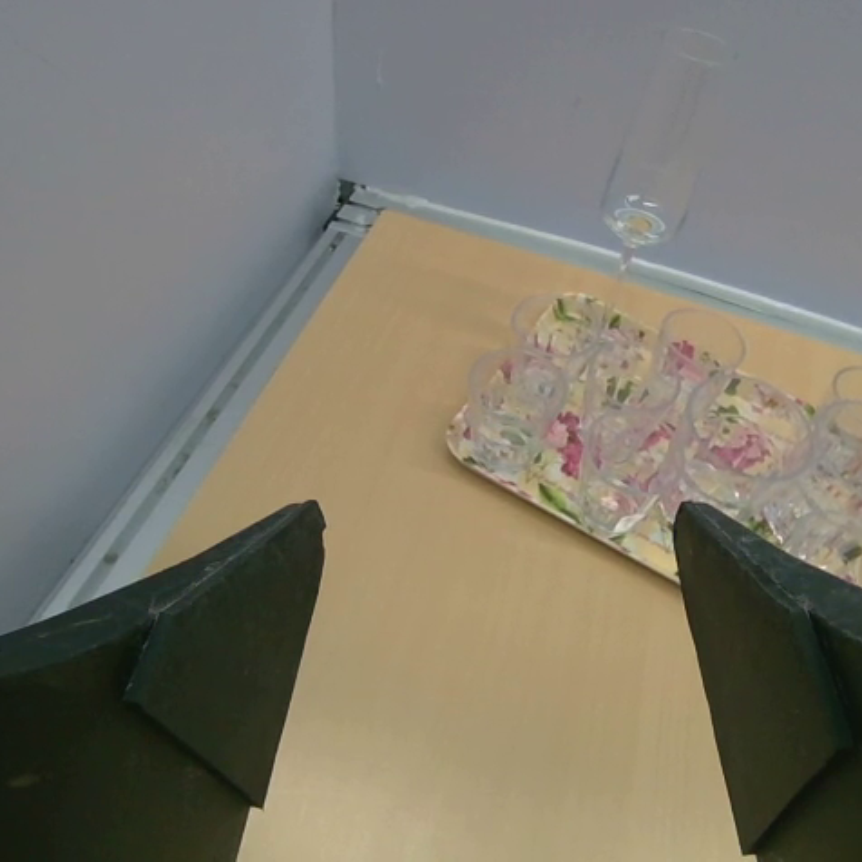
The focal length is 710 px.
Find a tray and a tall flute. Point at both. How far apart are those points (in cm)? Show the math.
Tray: pixel (549, 497), depth ≈ 48.9 cm
Tall flute: pixel (663, 147), depth ≈ 44.7 cm
Difference across the image ≈ 23.5 cm
Depth difference = 48.9 - 44.7 = 4.2 cm
Total distance = √(difference across the image² + depth difference²) = √(23.5² + 4.2²) = 23.9 cm
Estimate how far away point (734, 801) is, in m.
0.111
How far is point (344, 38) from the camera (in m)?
0.592
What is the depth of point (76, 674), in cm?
6.8
